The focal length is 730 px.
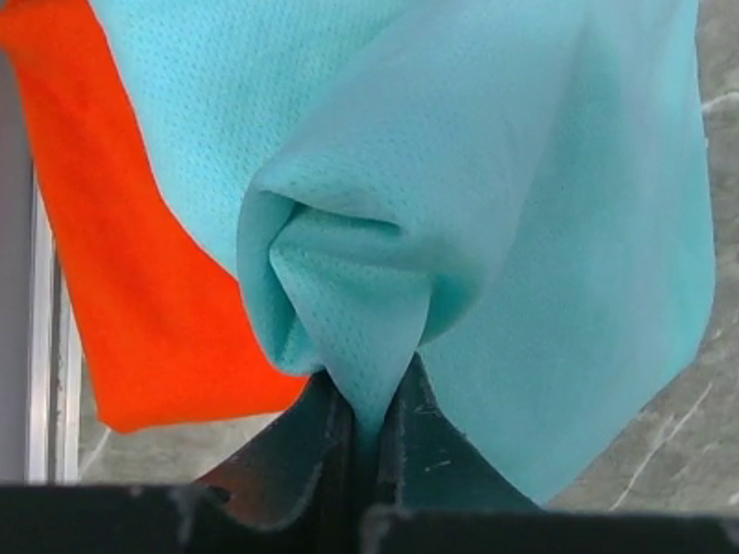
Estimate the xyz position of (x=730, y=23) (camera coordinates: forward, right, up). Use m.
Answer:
(0.294, 0.152, 0.107)

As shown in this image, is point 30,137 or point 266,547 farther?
point 30,137

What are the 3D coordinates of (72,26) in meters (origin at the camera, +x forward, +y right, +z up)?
(0.304, -0.122, 0.103)

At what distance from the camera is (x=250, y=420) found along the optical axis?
0.344 m

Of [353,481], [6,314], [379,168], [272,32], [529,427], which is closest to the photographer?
[353,481]

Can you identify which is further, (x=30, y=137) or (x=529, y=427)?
(x=30, y=137)

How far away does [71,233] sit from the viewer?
0.311 m

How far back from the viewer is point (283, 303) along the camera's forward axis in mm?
118

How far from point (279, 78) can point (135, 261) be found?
181 mm

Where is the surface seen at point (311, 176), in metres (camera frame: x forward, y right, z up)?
(0.107, -0.008, 0.015)

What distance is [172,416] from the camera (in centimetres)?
31.9

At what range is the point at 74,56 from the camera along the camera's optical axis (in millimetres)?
306

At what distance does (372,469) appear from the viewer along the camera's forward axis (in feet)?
0.281

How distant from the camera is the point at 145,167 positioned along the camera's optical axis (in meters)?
0.305

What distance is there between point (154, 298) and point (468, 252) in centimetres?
21.5

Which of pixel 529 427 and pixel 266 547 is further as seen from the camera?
pixel 529 427

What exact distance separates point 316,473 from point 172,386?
0.796 ft

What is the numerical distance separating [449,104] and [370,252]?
0.029 metres

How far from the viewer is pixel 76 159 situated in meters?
0.310

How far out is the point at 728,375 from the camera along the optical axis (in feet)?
1.029

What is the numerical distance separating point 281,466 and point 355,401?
0.026m

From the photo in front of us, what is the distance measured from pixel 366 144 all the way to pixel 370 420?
0.041 meters

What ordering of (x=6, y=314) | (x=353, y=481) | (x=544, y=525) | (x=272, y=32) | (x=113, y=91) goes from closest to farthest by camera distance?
(x=544, y=525), (x=353, y=481), (x=272, y=32), (x=113, y=91), (x=6, y=314)
